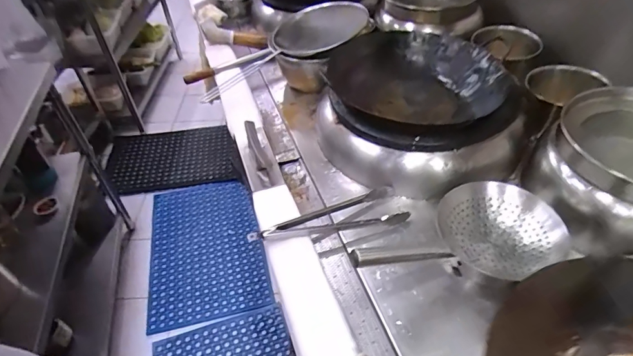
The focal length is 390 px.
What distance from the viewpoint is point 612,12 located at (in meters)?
1.32

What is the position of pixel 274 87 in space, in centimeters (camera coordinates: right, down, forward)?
(-14.2, -30.6, 132.8)

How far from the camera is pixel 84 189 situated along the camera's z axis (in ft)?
5.68

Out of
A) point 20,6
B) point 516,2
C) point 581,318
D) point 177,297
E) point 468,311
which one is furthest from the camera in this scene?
point 20,6

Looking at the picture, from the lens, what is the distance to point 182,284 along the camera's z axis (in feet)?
5.57

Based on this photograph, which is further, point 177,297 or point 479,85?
point 177,297

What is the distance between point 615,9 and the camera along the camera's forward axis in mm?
1311

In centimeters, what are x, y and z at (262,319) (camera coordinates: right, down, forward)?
(-21.2, 55.7, 155.0)

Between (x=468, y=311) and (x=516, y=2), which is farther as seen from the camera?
(x=516, y=2)

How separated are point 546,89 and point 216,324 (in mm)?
1381

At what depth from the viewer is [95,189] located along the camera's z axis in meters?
1.76

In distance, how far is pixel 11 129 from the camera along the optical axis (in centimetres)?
136.9

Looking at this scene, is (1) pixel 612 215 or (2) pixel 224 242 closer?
(1) pixel 612 215

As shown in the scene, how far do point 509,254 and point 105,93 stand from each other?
2335 millimetres

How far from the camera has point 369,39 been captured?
1.16 metres

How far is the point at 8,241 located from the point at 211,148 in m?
1.28

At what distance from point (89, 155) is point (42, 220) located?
412 millimetres

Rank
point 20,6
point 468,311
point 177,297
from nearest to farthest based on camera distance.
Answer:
point 468,311, point 177,297, point 20,6

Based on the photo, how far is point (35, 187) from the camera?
1463 mm

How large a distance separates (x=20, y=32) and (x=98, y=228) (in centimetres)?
101.0

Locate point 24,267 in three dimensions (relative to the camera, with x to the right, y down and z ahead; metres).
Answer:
(-0.960, 0.294, 1.294)

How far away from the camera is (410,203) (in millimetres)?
921

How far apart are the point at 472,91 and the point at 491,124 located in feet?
0.60
